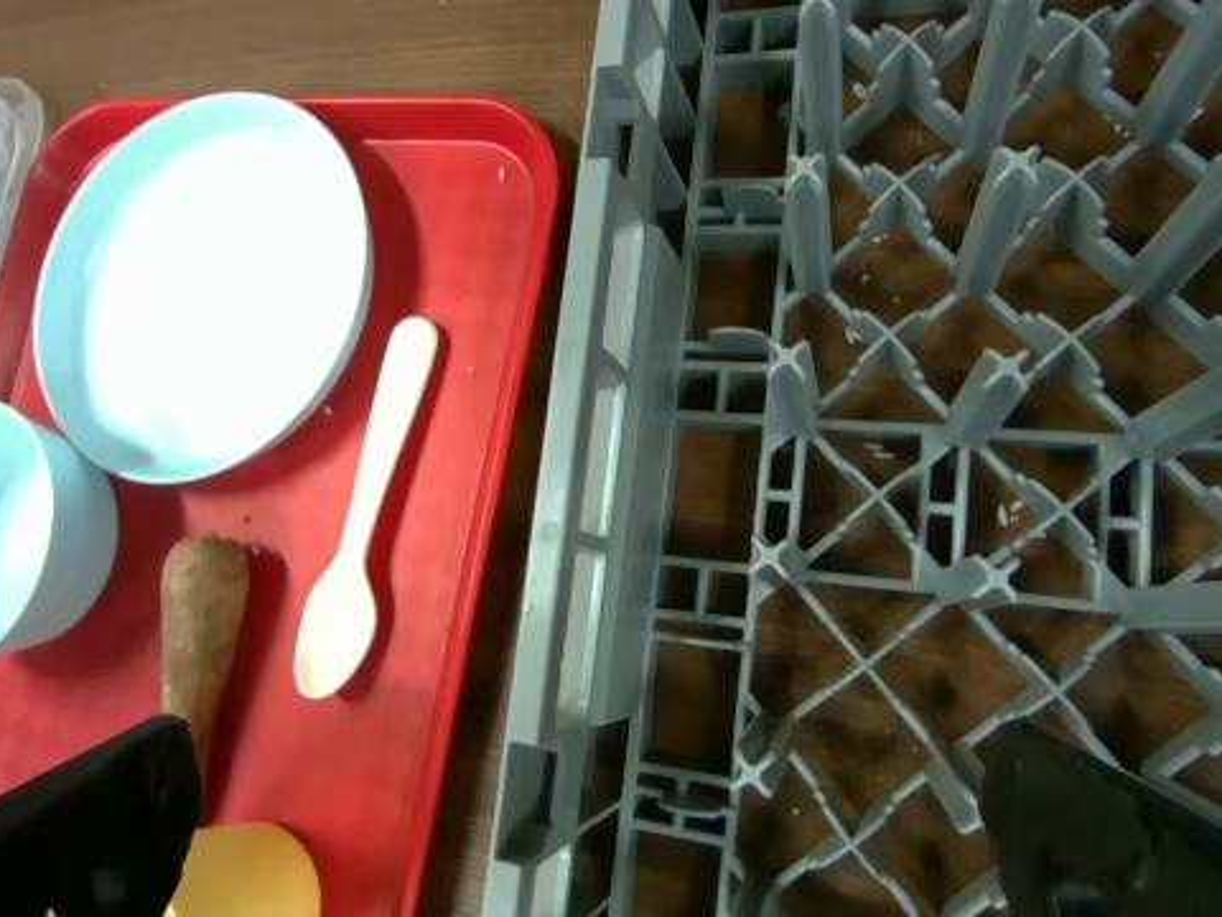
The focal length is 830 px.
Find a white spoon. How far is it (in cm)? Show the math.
Position in the image: (339, 607)
Opposite edges: (323, 696), (407, 318)
Span in the image = √((407 - 323)² + (696 - 318)²) = 387 px
True span ≈ 15.7 cm
Distance from the camera = focal length · true span / span in the image = 830 · 15.7 / 387 = 33.7 cm
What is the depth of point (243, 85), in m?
0.417
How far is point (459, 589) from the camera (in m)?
0.325
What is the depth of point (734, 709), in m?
0.284
